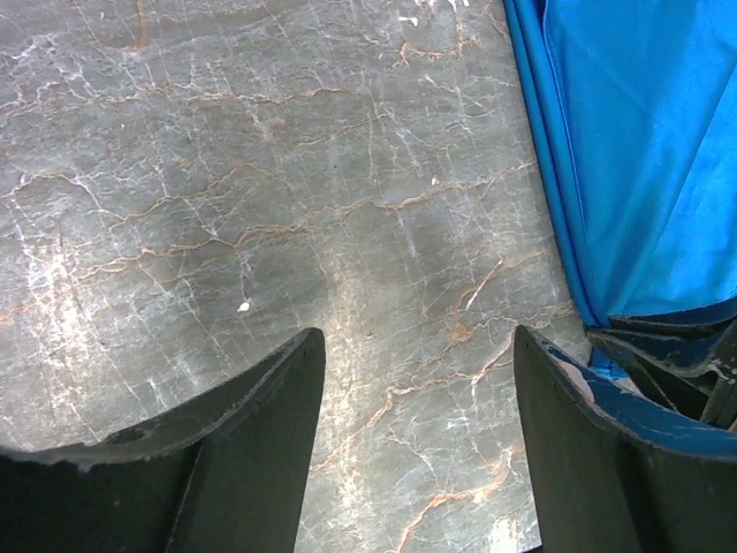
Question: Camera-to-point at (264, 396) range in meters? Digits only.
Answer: 0.097

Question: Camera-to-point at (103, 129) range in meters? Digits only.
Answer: 0.193

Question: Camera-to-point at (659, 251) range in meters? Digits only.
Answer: 0.297

